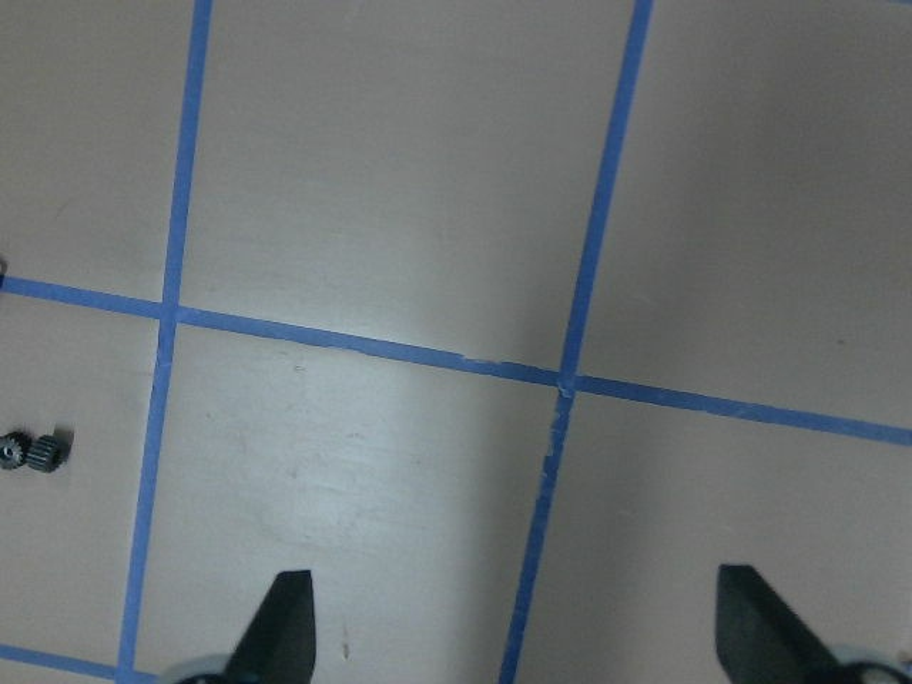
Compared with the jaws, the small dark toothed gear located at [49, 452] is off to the left.
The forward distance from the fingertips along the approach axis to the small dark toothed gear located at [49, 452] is 22.9 centimetres.
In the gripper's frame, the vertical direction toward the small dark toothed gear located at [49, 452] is down.
